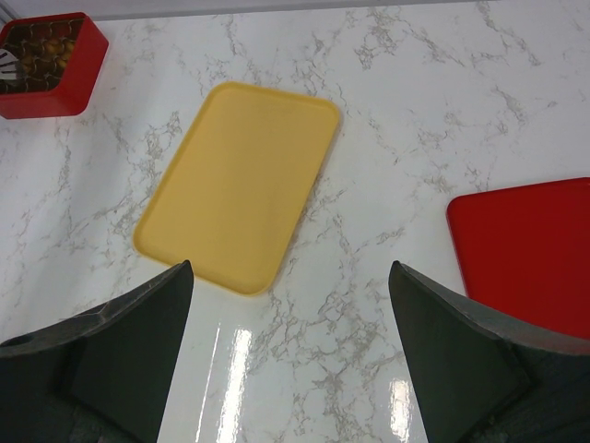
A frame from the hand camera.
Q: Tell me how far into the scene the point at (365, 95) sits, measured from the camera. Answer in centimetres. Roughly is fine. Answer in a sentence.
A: From where the picture was taken, the point at (365, 95) is about 54cm away.
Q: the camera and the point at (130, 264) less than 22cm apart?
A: No
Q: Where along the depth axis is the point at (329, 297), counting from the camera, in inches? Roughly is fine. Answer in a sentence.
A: The estimated depth of the point at (329, 297) from the camera is 17in.
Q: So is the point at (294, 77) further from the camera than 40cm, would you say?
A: Yes
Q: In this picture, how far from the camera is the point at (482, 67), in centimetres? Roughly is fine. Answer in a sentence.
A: The camera sees the point at (482, 67) at a depth of 52cm.
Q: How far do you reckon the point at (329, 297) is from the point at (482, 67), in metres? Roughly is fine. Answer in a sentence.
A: The Euclidean distance from the point at (329, 297) to the point at (482, 67) measures 0.40m.
